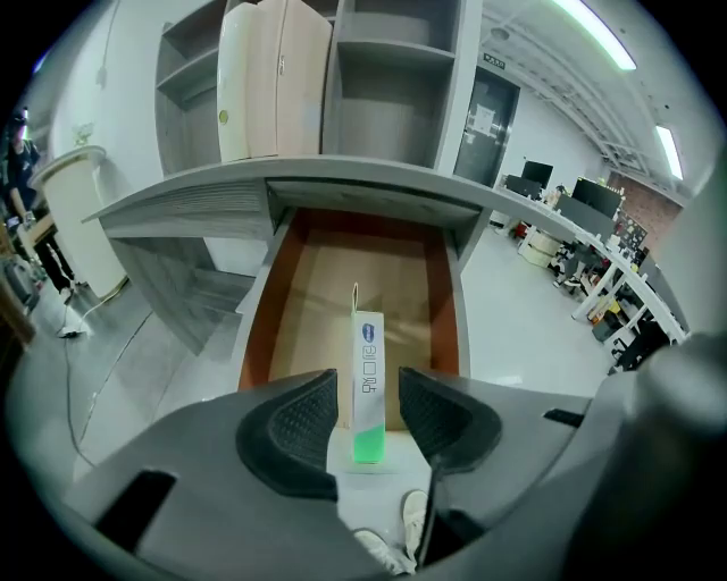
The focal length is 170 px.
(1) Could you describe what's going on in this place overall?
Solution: A gripper with dark fingers is positioned around a slim carton above an open drawer in a grey wood-look desk with shelves. Behind it is a bright office-like room with computer monitors on a long row of desks, and someone is standing off to the left.
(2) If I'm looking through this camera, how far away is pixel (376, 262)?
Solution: Depth: 22.8 cm.
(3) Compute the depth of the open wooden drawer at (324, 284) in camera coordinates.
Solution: Its depth is about 20.9 cm.
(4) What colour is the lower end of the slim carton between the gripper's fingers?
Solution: The lower end of the carton is bright green.
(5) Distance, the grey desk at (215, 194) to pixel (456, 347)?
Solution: About 29.2 cm, straight-line.
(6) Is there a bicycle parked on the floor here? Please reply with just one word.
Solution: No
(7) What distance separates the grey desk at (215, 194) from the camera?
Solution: I'd say 14.2 cm.
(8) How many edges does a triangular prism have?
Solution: A triangular prism has nine edges.
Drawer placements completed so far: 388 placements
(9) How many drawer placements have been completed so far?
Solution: 388 placements
